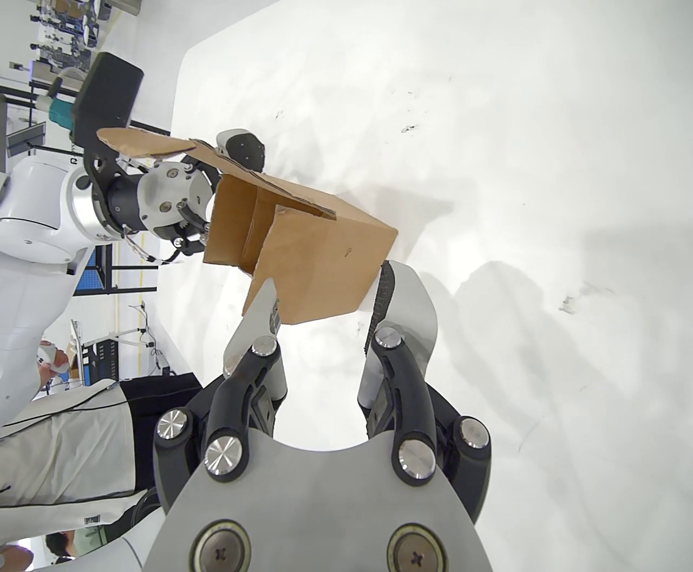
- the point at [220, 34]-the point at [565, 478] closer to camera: The point at [565, 478].
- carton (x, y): [320, 238]
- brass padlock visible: No.
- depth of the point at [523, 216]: 0.15 m.
